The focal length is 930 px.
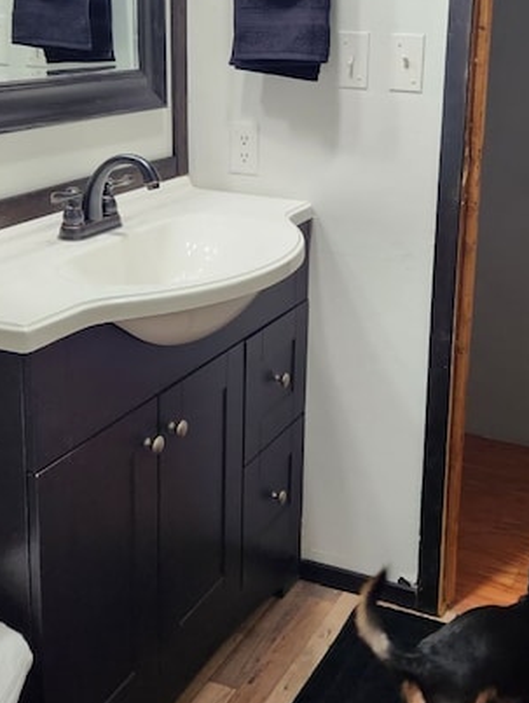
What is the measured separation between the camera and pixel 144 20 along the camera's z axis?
79.3 inches

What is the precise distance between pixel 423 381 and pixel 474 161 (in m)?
0.53

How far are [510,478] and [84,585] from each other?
5.58 feet

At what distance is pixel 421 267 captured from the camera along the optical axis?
82.0 inches

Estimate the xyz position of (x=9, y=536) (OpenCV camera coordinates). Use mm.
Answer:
(-377, 268, 1465)

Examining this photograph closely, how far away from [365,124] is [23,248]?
80 centimetres

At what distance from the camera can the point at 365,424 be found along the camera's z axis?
2.27 m

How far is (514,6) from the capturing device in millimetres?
2673

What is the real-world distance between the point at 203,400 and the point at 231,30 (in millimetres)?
882

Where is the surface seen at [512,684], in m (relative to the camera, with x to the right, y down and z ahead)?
(0.45, 0.59, 1.74)

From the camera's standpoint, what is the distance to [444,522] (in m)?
2.25

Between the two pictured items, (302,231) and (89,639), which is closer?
(89,639)

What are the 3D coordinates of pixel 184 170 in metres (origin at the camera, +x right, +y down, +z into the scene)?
(-0.20, -0.45, 2.25)

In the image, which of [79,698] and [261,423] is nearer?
[79,698]

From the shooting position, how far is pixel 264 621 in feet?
7.55

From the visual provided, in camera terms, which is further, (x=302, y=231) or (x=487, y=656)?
(x=302, y=231)

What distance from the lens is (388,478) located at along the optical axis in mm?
2286

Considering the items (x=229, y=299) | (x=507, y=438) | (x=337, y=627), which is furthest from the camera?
(x=507, y=438)

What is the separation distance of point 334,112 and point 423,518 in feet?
3.23

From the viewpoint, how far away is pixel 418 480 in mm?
2254

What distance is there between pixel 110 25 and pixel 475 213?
2.94ft

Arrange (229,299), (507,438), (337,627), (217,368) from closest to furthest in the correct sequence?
(229,299) < (217,368) < (337,627) < (507,438)

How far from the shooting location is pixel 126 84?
199 centimetres
